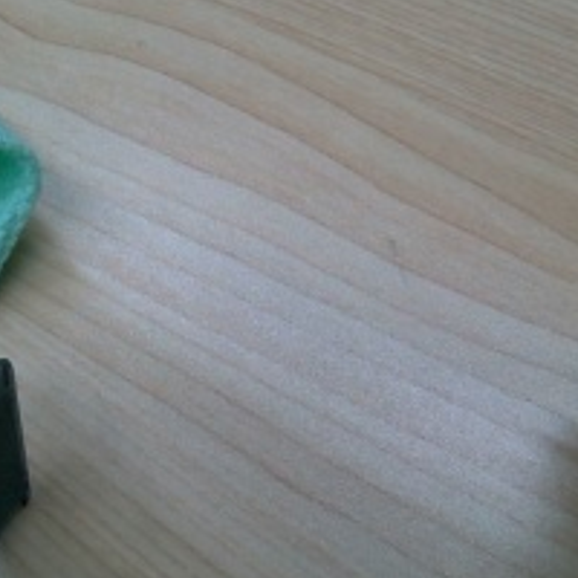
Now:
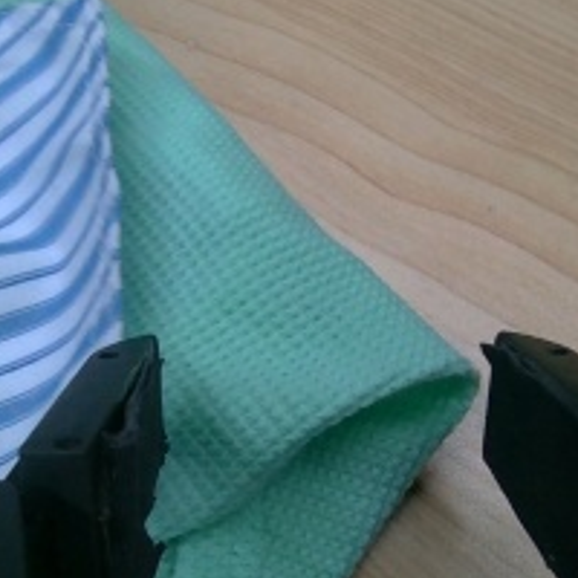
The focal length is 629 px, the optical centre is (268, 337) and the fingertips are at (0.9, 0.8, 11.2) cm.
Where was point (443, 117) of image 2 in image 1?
out of view
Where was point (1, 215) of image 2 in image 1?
out of view
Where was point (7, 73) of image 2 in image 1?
out of view
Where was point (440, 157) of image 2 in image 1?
[97, 3]
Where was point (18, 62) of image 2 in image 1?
out of view
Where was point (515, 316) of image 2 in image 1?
[149, 134]
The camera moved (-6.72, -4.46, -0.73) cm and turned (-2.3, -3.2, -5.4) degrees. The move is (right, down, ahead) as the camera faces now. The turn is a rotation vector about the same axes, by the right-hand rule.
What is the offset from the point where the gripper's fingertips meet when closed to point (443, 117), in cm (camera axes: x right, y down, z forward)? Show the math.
In image 1: out of view, so can't triangulate
Depth by eye ≈ 16.0 cm
Right of the camera = (x - centre x) · depth / focal length = (443 - 268) · 16.0 / 629 = 4.5 cm
Down from the camera = (y - centre y) · depth / focal length = (117 - 337) · 16.0 / 629 = -5.6 cm
From the fingertips = (right, down, depth) - fingertips = (4.5, -5.6, 16.0) - (0.9, 0.8, 11.2) = (3.6, -6.4, 4.8) cm
Between the fingers? no
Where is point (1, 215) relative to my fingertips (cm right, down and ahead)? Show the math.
In image 1: out of view, so can't triangulate
Depth by eye ≈ 12.4 cm
Right of the camera = (x - centre x) · depth / focal length = (1 - 268) · 12.4 / 629 = -5.3 cm
Down from the camera = (y - centre y) · depth / focal length = (215 - 337) · 12.4 / 629 = -2.4 cm
From the fingertips = (right, down, depth) - fingertips = (-5.3, -2.4, 12.4) - (0.9, 0.8, 11.2) = (-6.2, -3.2, 1.2) cm
Between the fingers? no
